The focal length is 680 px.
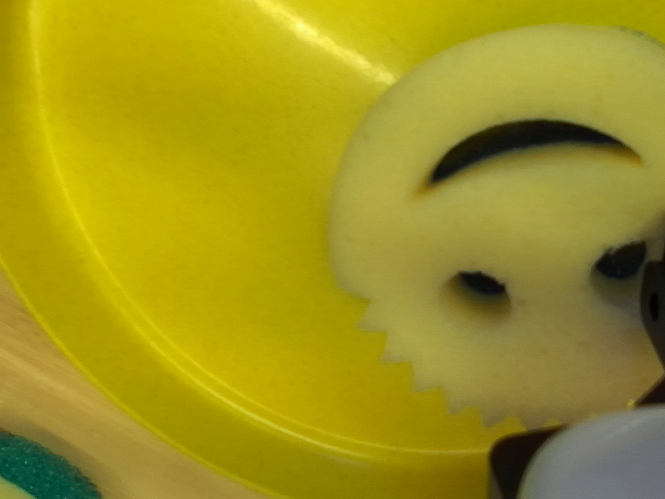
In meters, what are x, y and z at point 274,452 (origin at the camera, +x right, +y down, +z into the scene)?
(-0.020, 0.074, 0.251)

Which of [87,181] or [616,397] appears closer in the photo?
[616,397]

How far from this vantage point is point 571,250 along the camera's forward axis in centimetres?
15.1

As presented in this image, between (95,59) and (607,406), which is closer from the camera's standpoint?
(607,406)

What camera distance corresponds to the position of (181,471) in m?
0.29

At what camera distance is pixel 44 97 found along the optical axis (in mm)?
225

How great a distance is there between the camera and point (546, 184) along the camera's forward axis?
0.475ft

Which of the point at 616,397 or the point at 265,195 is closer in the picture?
the point at 616,397

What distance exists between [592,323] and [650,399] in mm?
62

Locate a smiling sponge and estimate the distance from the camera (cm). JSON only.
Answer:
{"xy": [541, 184], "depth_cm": 14.5}

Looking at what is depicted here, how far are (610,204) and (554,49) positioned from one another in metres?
0.04

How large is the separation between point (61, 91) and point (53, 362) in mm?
114

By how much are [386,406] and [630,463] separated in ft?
0.57

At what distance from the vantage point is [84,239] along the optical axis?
24.4cm

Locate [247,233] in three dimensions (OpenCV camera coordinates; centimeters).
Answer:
(-2.7, -0.5, 22.5)

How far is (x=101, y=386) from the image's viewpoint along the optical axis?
0.24 m

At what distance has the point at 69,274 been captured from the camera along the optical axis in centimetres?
24.3

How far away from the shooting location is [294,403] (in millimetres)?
250
